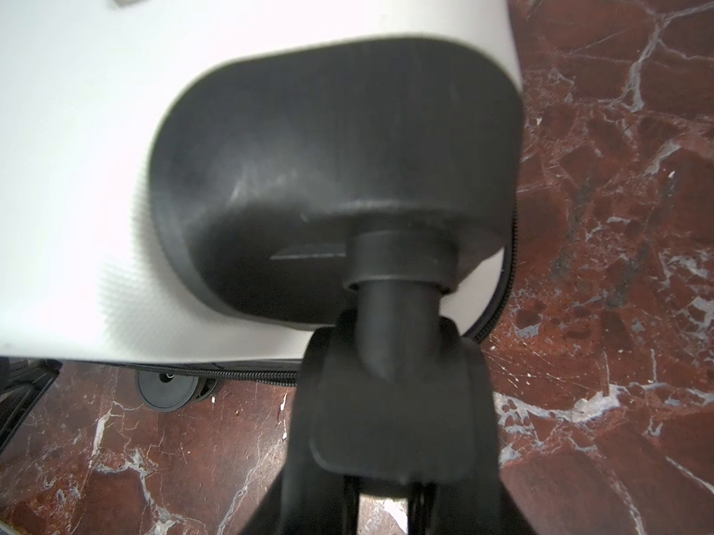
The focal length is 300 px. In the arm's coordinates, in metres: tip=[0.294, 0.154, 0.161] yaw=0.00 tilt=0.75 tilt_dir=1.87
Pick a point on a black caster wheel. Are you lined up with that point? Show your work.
Black caster wheel: at (168, 391)
Spot straight below the gripper: (431, 386)
Offset right in the picture ≈ -0.214 m
Offset up in the picture ≈ -0.004 m
Picture right, in the arm's axes = (cos(yaw), sin(yaw)) = (cos(0.00), sin(0.00)) = (1.000, 0.000)
Picture up, in the arm's axes = (-sin(yaw), cos(yaw)) = (0.000, 1.000)
Move = offset right · picture right + offset up · picture up = -0.214 · (1.000, 0.000) + (-0.004) · (0.000, 1.000) = (-0.214, -0.004) m
Target = tip + move = (0.294, 0.154) + (-0.214, -0.004) = (0.080, 0.150) m
Distance to move = √((-0.214)² + (-0.004)²) = 0.214 m
Lined up (within 0.02 m)? 0.214 ≥ 0.02, so no
